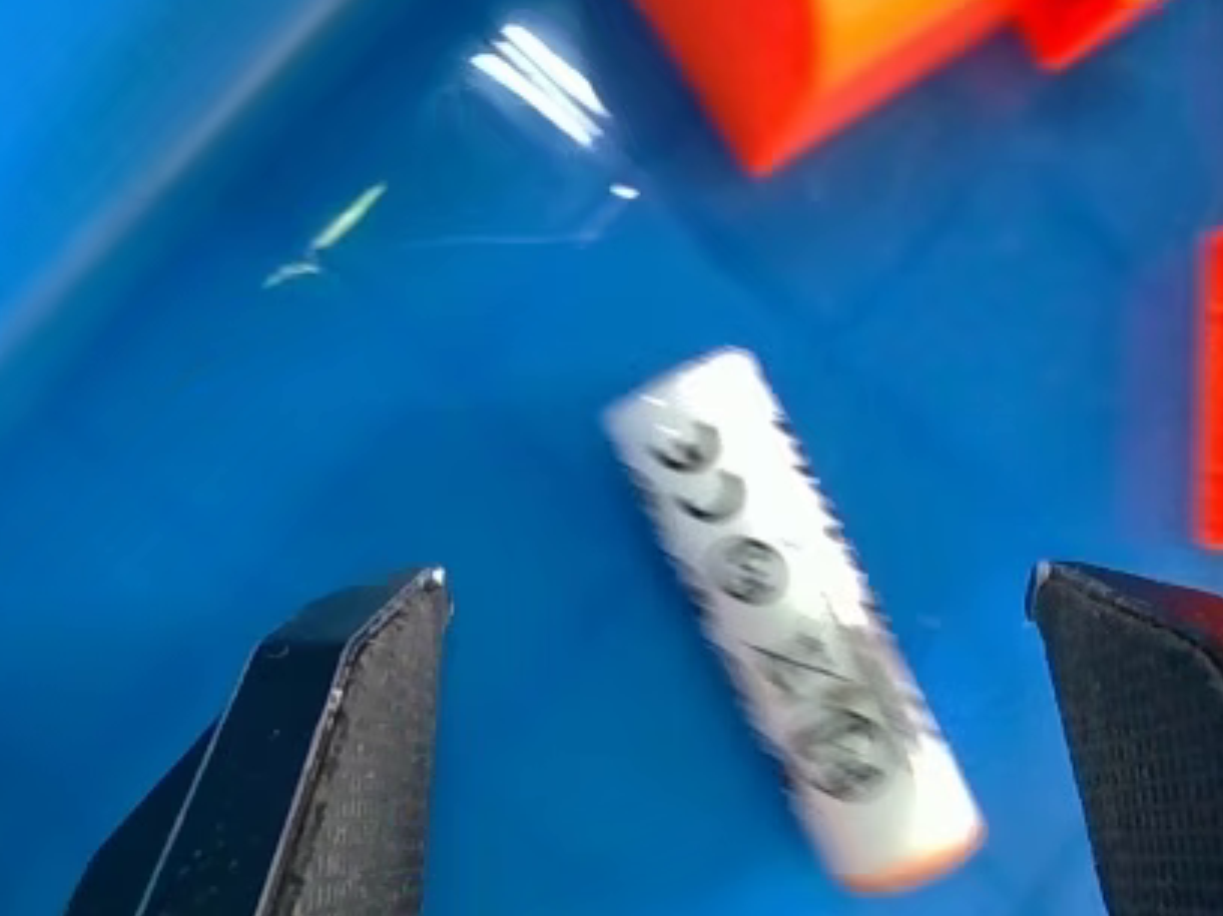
Tell me the actual length of the battery at pixel (704, 439).
Answer:
2.2 in
I'd like to know the width of the battery at pixel (704, 439).
Answer:
0.6 in
